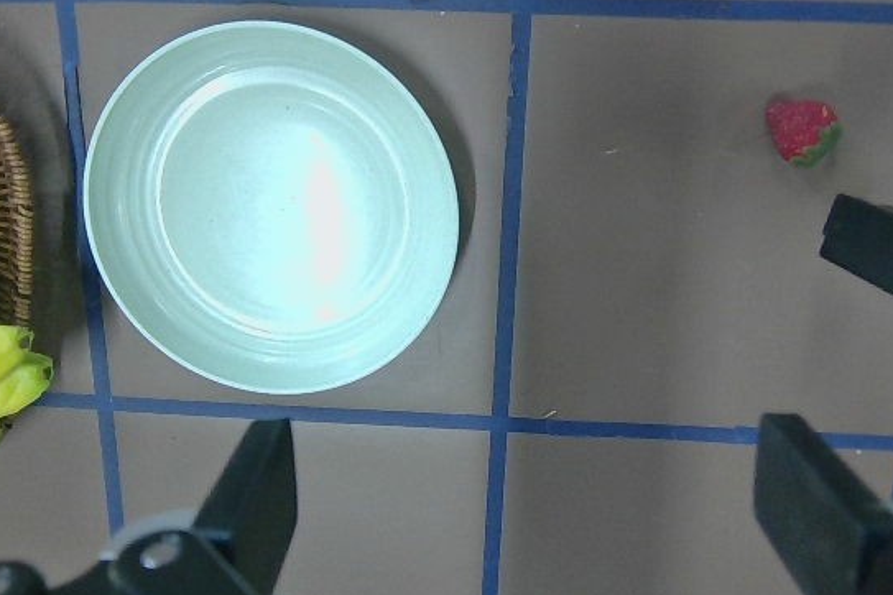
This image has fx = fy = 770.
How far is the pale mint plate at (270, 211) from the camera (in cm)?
39.9
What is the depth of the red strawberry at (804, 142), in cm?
37.3
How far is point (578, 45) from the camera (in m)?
0.390
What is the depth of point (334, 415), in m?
0.455
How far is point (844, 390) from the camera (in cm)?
43.4
